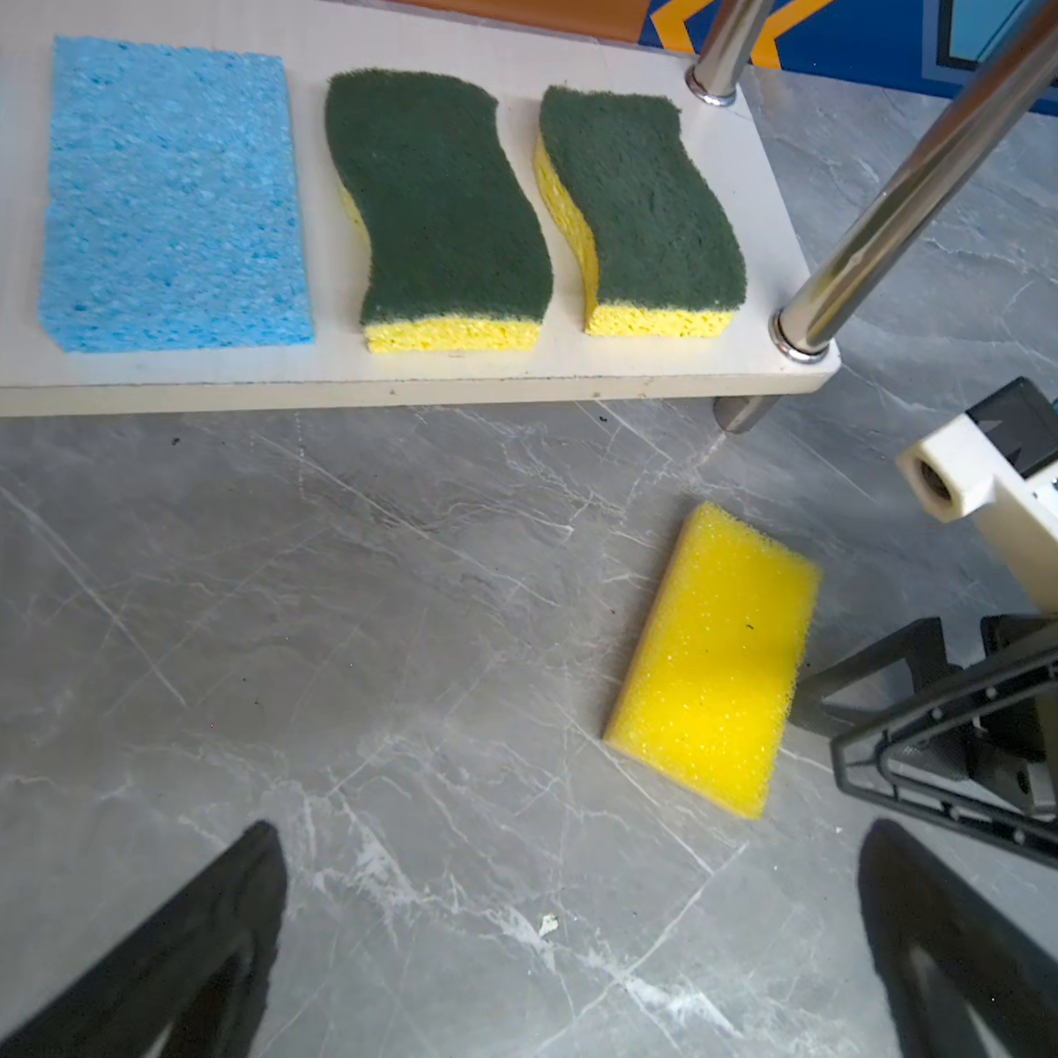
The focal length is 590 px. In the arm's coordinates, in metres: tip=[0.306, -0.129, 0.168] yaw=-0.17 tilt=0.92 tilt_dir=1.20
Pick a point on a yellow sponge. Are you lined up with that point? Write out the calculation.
Yellow sponge: at (711, 681)
Where the gripper would land, going straight down: (468, 830)
Offset right in the image ≈ 0.098 m
Offset up in the image ≈ 0.053 m
Image right, in the arm's axes = (cos(yaw), sin(yaw)) = (cos(-0.17), sin(-0.17)) = (0.986, -0.169)
Image up, in the arm's axes = (-sin(yaw), cos(yaw)) = (0.169, 0.986)
Move = offset right × image right + offset up × image up = 0.098 × (0.986, -0.169) + 0.053 × (0.169, 0.986) = (0.106, 0.036) m
Goal = tip + move = (0.306, -0.129) + (0.106, 0.036) = (0.412, -0.093) m
Distance to move = √(0.106² + 0.036²) = 0.112 m
Lined up (within 0.02 m)? 0.112 ≥ 0.02, so no
